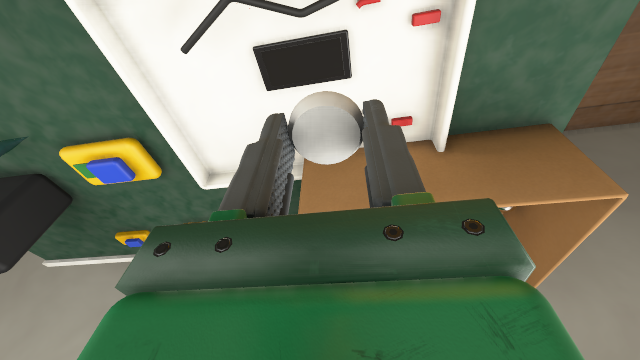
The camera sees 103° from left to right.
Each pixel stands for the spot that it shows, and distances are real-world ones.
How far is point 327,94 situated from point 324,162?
0.131ft

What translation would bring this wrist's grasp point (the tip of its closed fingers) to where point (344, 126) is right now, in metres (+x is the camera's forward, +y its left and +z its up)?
(-0.013, -0.009, -0.001)

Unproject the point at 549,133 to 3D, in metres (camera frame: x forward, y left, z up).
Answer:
(0.563, -0.502, 0.102)

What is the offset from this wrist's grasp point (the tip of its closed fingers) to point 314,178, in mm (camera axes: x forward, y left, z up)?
(441, 16, -27)

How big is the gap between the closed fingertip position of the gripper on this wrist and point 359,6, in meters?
0.38

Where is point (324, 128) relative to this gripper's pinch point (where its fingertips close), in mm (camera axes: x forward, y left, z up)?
(-12, 1, -2)

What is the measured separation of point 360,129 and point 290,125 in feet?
0.13

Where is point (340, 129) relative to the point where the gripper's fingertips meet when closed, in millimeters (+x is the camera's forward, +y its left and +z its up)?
(-11, -7, -3)

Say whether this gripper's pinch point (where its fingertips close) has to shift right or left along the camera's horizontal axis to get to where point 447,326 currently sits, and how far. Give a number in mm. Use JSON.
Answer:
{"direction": "right", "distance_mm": 18}

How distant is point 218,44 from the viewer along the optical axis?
480 mm

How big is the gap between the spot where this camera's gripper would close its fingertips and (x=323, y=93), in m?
0.02

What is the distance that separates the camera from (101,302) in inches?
47.40

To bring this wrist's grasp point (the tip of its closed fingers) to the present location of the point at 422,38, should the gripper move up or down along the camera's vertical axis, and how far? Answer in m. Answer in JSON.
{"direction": "up", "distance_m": 0.224}

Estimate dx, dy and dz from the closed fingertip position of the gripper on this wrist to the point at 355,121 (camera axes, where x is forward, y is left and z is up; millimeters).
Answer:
(-14, -15, 1)

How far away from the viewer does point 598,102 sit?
1.34 metres

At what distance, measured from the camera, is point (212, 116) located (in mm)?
590

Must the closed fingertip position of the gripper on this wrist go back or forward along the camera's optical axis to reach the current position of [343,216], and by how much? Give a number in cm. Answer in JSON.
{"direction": "back", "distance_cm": 8.3}

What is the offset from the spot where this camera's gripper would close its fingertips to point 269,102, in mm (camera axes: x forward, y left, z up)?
(410, 114, 139)

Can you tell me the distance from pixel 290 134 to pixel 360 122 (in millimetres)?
39

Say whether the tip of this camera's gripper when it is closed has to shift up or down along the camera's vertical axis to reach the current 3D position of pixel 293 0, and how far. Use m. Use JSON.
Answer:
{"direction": "up", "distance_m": 0.268}
